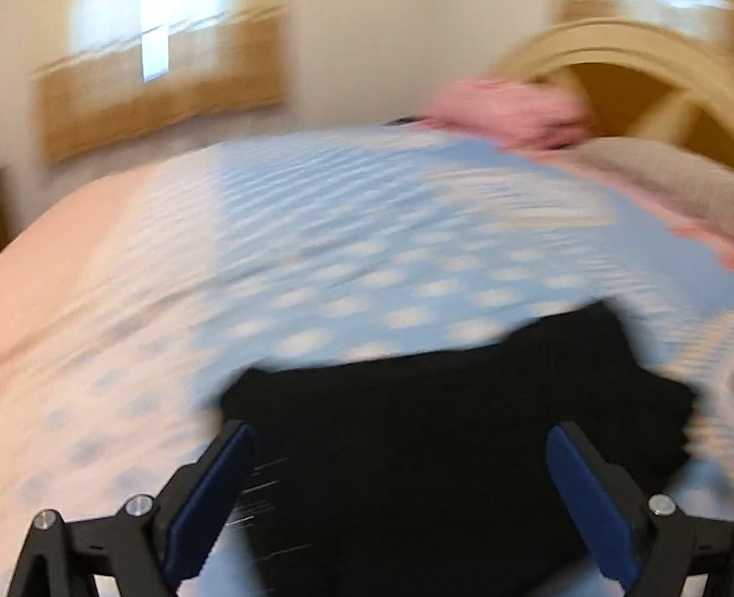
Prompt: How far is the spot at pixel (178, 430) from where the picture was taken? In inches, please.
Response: I'd say 9.1 in.

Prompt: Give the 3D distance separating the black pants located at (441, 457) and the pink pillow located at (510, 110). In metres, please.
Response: Somewhere around 1.173 m.

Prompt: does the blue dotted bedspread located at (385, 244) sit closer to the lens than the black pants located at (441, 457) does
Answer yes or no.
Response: No

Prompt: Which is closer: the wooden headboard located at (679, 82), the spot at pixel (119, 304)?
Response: The spot at pixel (119, 304) is closer to the camera.

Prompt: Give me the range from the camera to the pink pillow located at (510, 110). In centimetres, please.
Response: Estimated at 105.8 cm.

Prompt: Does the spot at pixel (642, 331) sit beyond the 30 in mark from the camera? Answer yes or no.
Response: No

